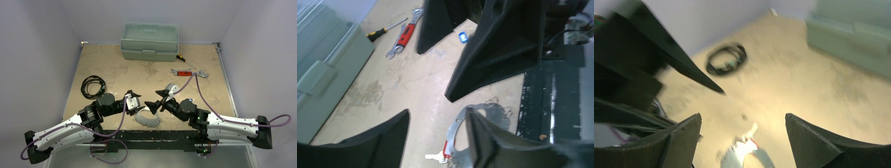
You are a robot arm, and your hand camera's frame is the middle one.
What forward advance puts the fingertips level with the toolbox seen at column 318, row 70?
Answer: 0.214 meters
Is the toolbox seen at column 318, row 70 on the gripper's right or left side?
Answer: Left
